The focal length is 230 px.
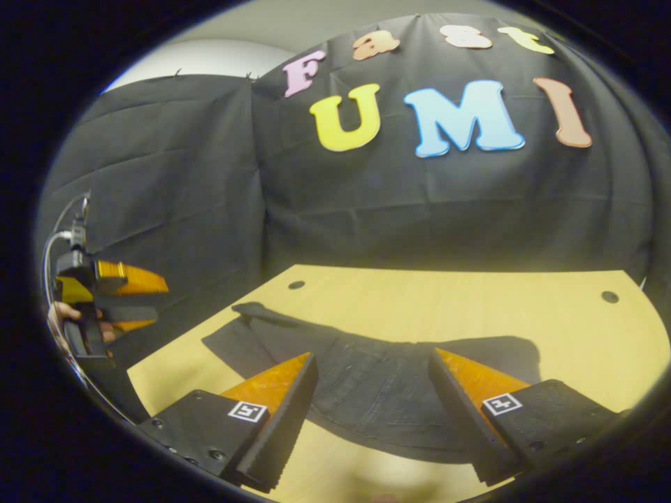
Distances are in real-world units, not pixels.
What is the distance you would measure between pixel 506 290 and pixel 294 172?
946 mm

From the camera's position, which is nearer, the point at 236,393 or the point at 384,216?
the point at 236,393

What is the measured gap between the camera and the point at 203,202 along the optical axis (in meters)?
0.970

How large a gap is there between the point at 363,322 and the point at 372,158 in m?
0.614

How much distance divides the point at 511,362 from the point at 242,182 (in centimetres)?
129.9

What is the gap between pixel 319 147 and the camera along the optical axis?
828mm

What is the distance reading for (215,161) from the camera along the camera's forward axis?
0.963 m

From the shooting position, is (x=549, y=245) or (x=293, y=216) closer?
(x=549, y=245)

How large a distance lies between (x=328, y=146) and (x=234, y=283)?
946 millimetres

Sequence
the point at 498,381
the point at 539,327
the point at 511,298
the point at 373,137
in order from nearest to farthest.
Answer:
the point at 498,381 → the point at 539,327 → the point at 511,298 → the point at 373,137

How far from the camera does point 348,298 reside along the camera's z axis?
534 millimetres

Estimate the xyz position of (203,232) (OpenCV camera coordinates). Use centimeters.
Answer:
(-68.5, -10.9, 100.1)

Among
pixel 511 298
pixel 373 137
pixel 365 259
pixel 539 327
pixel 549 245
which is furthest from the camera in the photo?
pixel 365 259

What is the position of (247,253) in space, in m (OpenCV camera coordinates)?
(-0.497, 0.013, 1.184)

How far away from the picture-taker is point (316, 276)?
2.378 ft

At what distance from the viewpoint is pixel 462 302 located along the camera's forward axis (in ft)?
1.302

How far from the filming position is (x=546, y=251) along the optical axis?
0.465 meters

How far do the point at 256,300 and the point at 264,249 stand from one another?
66.3 cm

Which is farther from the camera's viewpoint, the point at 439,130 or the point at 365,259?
the point at 365,259

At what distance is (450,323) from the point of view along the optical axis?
346 mm

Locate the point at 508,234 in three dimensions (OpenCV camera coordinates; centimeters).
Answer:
(52.0, -6.4, 53.0)

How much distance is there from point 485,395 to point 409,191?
704 mm

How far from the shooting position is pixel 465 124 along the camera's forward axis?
0.490 meters
